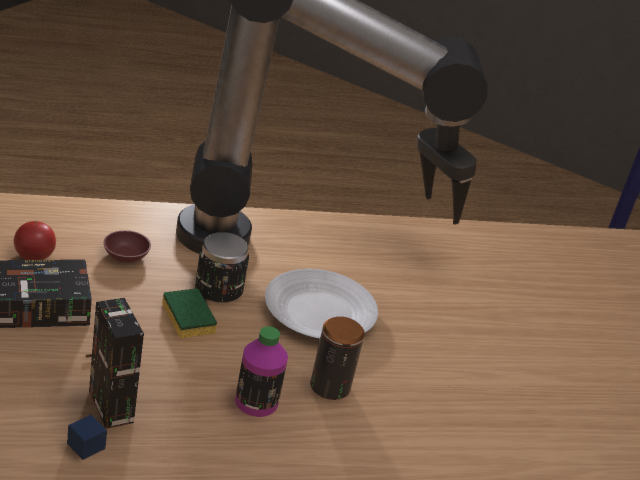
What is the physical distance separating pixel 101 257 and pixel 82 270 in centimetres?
13.3

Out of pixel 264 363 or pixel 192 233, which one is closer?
pixel 264 363

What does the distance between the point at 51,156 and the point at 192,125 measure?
24.45 inches

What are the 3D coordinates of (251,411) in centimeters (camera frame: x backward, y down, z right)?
(-163.4, 26.0, -10.4)

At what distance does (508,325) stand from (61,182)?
2.233 metres

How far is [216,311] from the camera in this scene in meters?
1.836

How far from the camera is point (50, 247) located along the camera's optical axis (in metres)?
1.840

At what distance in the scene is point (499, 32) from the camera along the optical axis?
4.435 metres

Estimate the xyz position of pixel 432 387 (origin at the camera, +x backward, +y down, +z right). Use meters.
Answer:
(-1.771, 0.242, 0.185)

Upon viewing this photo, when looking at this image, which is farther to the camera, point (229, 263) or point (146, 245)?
point (146, 245)

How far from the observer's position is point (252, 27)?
1750mm

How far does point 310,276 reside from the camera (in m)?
1.942

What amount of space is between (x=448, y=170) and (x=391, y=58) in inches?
9.18

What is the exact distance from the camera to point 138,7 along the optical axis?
5165 mm

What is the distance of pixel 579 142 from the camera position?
446.4cm

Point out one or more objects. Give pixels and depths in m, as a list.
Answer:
- block (86, 437): 1.489 m
- plate (318, 300): 1.907 m

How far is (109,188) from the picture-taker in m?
3.795

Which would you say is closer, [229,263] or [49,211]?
[229,263]
